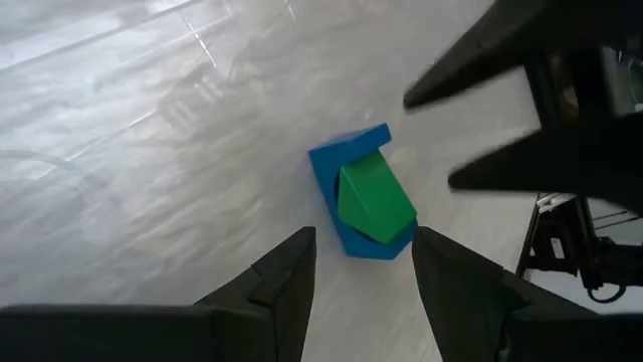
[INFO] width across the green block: 1.3 in
